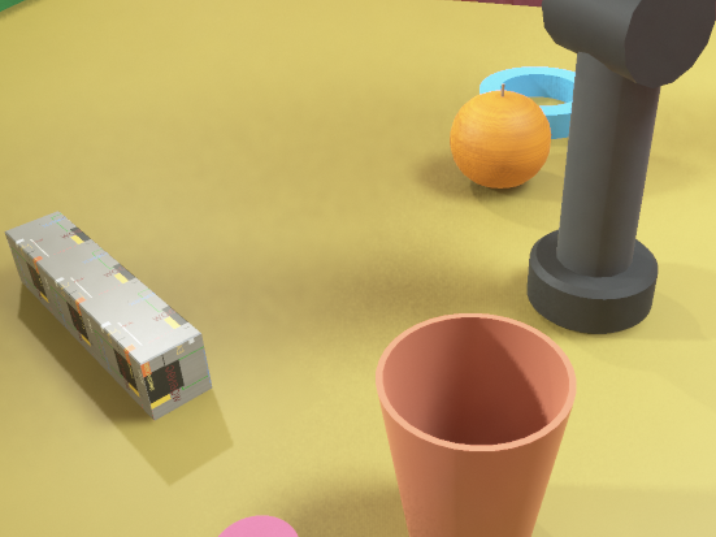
* **the cup at (476,405) vs the spot at pixel (189,401) farther:** the spot at pixel (189,401)
* **the spot at pixel (312,13) vs the box at (112,314) farther:** the spot at pixel (312,13)
* **the spot at pixel (437,502) vs the spot at pixel (578,168) farther:** the spot at pixel (578,168)
* **the spot at pixel (11,488) vs the spot at pixel (461,446) farther:** the spot at pixel (11,488)
